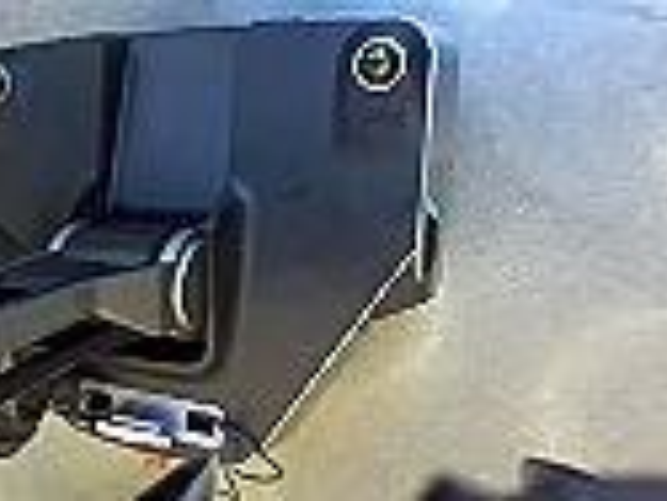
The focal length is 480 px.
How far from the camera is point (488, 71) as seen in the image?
2.234ft

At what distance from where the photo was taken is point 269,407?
1.691ft

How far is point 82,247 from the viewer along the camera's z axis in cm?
47.2

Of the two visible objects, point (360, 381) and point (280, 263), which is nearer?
point (280, 263)

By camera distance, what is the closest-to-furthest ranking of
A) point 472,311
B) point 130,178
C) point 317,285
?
1. point 317,285
2. point 130,178
3. point 472,311

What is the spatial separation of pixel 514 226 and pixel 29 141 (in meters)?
0.701

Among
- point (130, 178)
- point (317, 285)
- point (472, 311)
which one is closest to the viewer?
point (317, 285)

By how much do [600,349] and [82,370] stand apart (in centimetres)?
69.7

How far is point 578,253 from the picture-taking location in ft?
2.289

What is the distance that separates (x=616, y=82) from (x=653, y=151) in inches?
4.09

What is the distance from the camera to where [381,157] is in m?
0.501

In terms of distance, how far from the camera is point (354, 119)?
0.504m

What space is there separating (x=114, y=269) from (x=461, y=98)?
524mm

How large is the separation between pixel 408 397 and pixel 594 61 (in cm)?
55.5

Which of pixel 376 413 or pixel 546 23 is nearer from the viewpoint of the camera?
pixel 546 23

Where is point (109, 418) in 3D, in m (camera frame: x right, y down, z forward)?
(-0.270, 0.203, 0.569)

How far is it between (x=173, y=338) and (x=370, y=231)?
246 millimetres

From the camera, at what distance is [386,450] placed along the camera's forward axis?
0.825m

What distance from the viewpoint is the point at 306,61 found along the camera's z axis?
0.512 meters

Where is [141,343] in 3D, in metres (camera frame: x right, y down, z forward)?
(-0.223, 0.109, 0.549)

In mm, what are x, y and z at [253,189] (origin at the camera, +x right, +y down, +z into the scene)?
(-87, -66, 517)

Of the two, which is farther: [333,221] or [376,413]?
[376,413]

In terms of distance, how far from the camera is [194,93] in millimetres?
607
